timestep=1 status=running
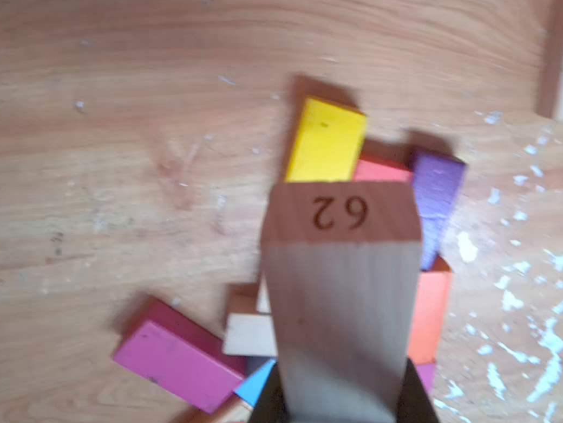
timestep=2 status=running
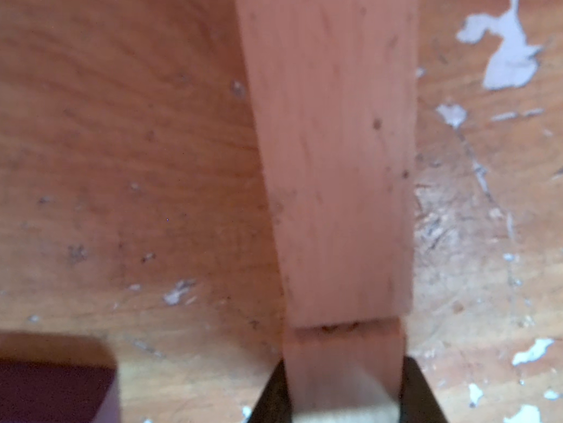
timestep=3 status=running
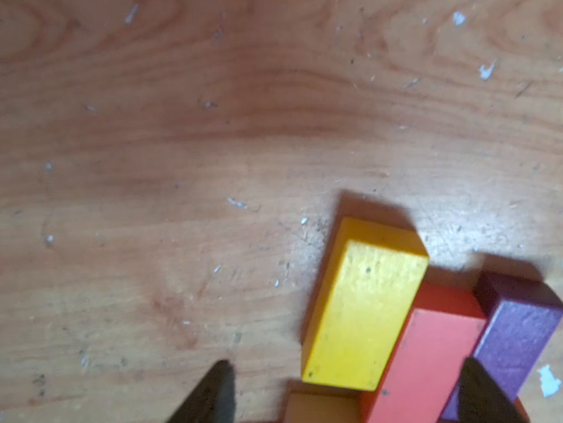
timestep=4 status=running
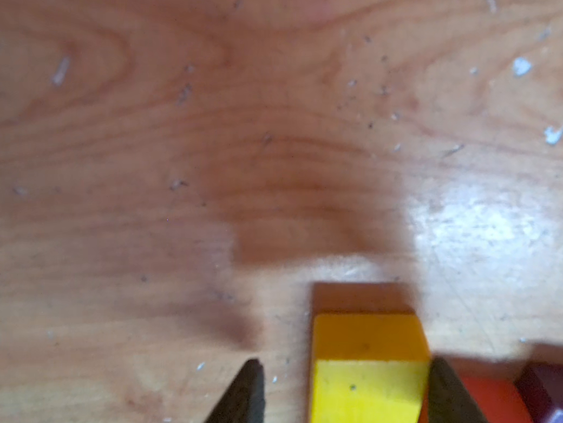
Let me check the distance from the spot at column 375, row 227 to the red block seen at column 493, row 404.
The distance from the spot at column 375, row 227 to the red block seen at column 493, row 404 is 6.7 cm.
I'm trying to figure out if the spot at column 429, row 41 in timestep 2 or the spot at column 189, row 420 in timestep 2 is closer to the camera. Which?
From the camera's viewpoint, the closer of the spot at column 429, row 41 in timestep 2 and the spot at column 189, row 420 in timestep 2 is the spot at column 429, row 41 in timestep 2.
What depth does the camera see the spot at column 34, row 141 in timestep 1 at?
The depth at the spot at column 34, row 141 in timestep 1 is 17.4 cm.
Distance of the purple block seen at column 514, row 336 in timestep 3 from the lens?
By my estimate, the purple block seen at column 514, row 336 in timestep 3 is 12.8 cm from the camera.
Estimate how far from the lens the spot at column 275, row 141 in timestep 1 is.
The spot at column 275, row 141 in timestep 1 appears at a camera distance of 17.8 cm.
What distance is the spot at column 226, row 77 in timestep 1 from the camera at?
The spot at column 226, row 77 in timestep 1 is at a depth of 16.5 cm.
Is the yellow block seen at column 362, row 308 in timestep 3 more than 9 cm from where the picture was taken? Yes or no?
yes
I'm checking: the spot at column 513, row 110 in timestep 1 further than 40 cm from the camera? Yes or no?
no
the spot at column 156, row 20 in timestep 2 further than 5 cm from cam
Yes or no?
yes
